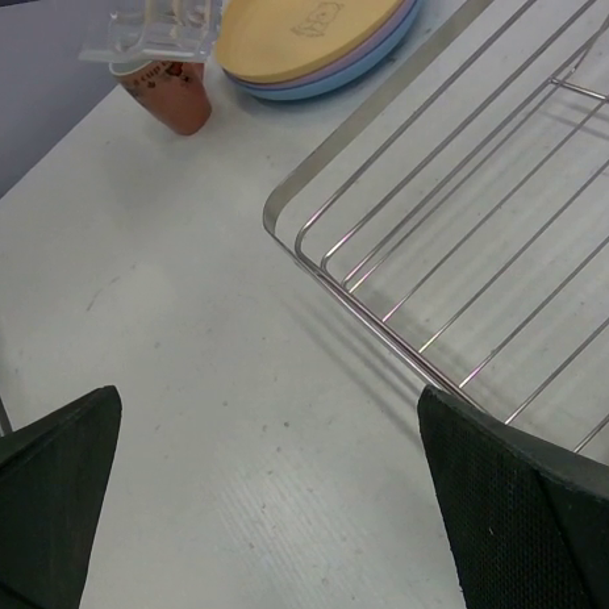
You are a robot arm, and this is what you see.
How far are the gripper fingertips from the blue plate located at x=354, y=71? 14 in
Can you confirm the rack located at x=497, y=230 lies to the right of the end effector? yep
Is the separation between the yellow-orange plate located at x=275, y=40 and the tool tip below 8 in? nope
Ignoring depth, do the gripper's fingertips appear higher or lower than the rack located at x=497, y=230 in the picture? lower
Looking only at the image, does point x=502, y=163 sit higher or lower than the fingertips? higher
